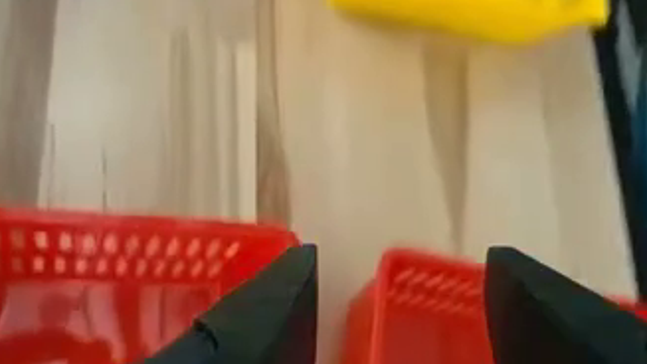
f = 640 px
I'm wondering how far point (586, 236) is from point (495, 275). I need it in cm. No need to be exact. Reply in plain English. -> My estimate is 30 centimetres.
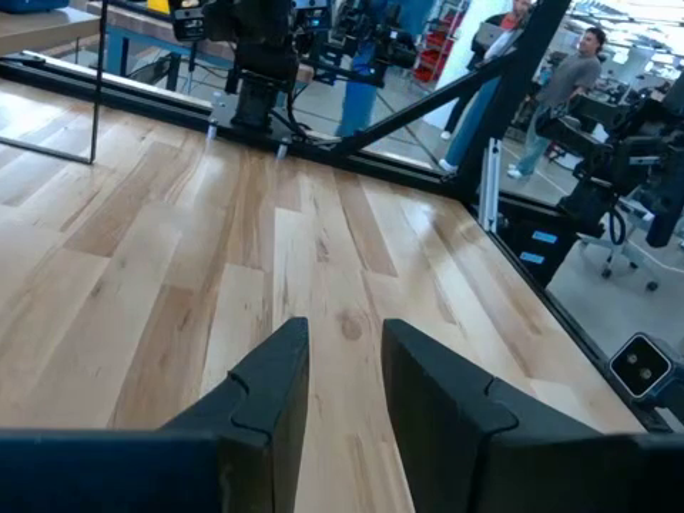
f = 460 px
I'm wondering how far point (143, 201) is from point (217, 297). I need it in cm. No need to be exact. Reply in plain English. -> My estimate is 16 centimetres.
